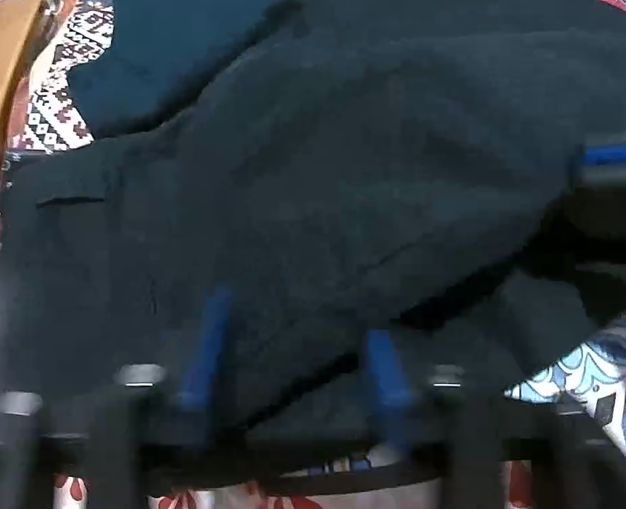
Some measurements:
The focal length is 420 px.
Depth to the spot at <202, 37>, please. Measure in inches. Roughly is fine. ~11 in.
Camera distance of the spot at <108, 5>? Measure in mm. ~393 mm.
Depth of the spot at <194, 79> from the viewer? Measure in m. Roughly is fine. ~0.28 m.
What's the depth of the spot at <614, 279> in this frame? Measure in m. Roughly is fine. ~0.10 m.
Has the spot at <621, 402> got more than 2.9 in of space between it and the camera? Yes.
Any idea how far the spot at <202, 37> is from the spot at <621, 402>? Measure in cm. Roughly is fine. ~34 cm.
